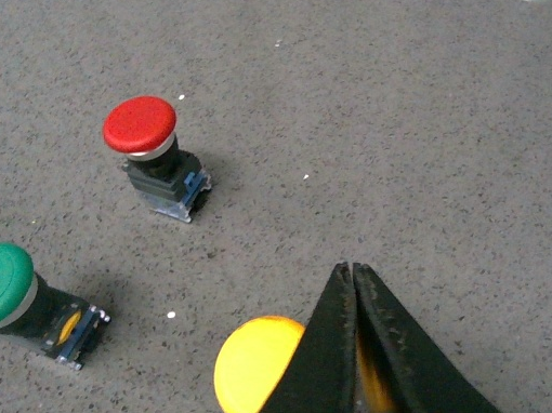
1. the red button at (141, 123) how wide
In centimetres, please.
Roughly 3.7 cm
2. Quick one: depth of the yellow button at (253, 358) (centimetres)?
Roughly 15.3 cm
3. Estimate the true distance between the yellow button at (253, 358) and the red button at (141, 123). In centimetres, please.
Roughly 13.6 cm
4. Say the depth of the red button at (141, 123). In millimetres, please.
Roughly 225 mm
